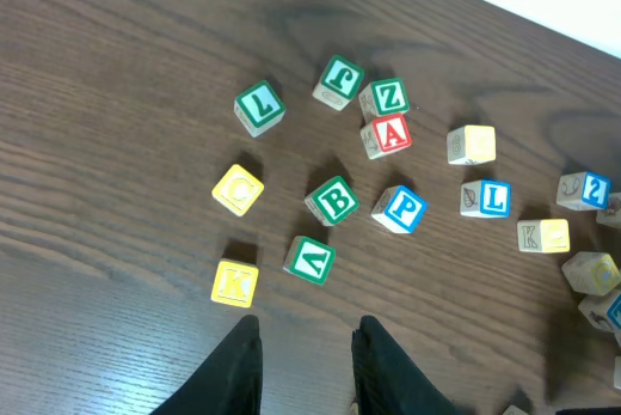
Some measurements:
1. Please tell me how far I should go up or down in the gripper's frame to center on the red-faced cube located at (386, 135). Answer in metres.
For the arm to point straight at the red-faced cube located at (386, 135), its up/down shift in gripper coordinates is 0.023 metres down.
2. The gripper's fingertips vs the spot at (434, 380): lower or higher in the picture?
The gripper's fingertips are higher in the picture.
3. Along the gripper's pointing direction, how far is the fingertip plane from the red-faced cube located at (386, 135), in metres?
Still 0.245 metres.
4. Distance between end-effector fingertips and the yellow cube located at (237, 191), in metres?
About 0.211 metres from the yellow cube located at (237, 191).
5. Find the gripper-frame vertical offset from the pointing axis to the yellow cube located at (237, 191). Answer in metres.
The up/down move of the end effector in its own frame that lines it up with the yellow cube located at (237, 191) is 0.053 metres down.
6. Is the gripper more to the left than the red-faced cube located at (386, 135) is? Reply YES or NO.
YES.
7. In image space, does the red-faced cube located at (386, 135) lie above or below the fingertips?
The red-faced cube located at (386, 135) appears above the fingertips in the frame.
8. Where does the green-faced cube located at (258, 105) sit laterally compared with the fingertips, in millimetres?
From here, 37 millimetres to the left.
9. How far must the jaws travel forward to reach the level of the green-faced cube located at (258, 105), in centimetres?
Close to 23.5 centimetres.
